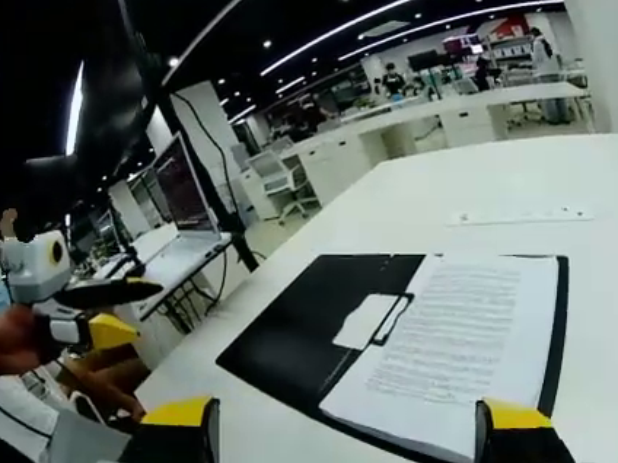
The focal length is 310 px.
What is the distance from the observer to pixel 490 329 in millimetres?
283

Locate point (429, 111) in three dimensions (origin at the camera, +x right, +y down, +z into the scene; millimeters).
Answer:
(1008, -1079, 2401)

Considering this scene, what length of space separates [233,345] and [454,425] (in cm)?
39.5

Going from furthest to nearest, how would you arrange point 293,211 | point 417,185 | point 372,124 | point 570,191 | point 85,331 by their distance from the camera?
point 293,211 > point 372,124 > point 417,185 > point 570,191 > point 85,331

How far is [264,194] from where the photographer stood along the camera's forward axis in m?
3.61

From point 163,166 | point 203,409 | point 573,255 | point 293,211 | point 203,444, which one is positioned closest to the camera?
point 203,444

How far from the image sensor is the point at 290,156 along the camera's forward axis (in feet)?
11.35

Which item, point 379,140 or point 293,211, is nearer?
point 379,140

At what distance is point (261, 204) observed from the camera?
386.0 cm

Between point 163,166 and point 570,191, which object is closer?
point 570,191

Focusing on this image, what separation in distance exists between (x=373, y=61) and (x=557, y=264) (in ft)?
19.58

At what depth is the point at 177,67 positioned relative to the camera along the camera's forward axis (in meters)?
3.56

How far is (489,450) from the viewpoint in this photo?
0.268 feet

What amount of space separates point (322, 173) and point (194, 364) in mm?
2687

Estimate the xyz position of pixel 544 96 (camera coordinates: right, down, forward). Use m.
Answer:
(1.654, -1.071, 1.608)

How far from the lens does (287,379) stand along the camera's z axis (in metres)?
0.37

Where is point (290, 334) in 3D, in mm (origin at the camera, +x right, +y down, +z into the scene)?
(-30, 160, 464)

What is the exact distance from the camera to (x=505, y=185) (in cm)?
59.3

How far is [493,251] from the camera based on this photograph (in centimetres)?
41.6

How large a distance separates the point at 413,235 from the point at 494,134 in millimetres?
2014

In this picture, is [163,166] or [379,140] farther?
[379,140]

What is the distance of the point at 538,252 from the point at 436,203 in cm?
32.0

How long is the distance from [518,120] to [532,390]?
5.14m
